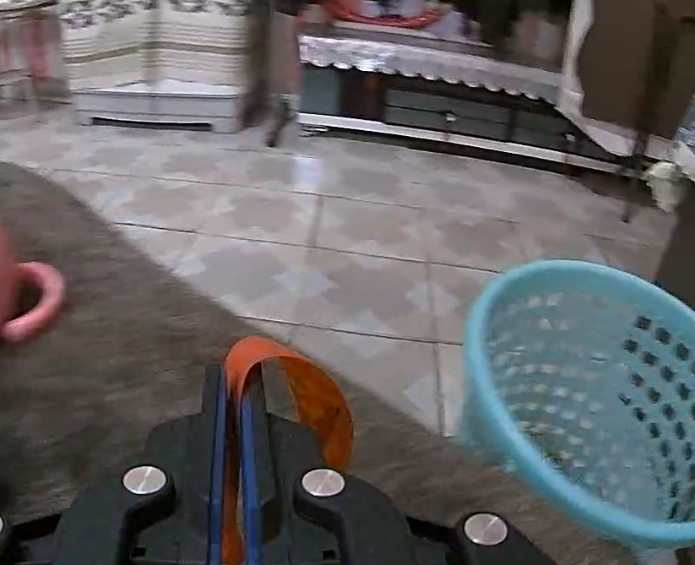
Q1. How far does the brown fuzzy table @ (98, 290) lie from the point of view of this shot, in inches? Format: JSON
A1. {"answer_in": 11.4}

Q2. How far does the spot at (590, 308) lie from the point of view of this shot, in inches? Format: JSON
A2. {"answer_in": 16.4}

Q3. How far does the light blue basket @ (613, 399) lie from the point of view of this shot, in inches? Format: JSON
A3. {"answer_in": 17.0}

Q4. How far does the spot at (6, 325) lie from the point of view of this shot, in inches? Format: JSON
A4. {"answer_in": 9.3}

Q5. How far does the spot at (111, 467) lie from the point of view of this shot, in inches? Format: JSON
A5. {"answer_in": 8.0}

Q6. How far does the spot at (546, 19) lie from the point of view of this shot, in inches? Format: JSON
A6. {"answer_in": 77.0}

